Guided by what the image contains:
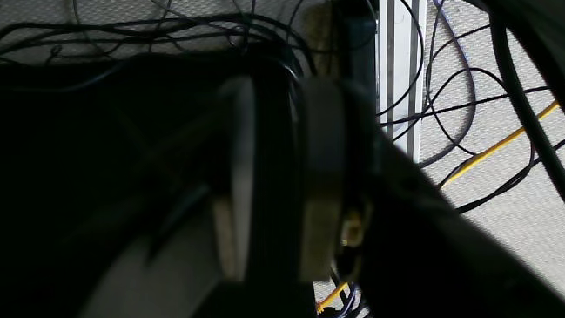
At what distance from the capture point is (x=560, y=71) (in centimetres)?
20.3

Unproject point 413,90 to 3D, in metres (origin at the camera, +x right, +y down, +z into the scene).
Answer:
(0.180, -0.095, 0.647)

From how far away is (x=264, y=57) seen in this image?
0.639 m

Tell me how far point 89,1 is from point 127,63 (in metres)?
0.089

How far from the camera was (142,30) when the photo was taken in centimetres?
62.3

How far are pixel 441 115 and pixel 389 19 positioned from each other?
171 millimetres

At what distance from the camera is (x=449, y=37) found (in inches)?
24.08

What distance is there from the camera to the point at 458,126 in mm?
685

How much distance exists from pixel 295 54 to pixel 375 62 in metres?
0.109

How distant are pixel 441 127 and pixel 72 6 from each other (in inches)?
20.87

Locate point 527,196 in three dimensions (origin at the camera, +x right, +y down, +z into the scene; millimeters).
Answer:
(375, 57, 724)

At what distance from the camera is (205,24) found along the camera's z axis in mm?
622

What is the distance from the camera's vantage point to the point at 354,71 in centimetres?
62.1

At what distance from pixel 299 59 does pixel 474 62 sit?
0.773 feet

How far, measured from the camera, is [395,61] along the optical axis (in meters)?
0.620

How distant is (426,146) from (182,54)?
1.237ft

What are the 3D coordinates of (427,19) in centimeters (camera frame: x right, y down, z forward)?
(18.5, -17.8, 59.5)

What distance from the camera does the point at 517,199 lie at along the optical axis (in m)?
0.728
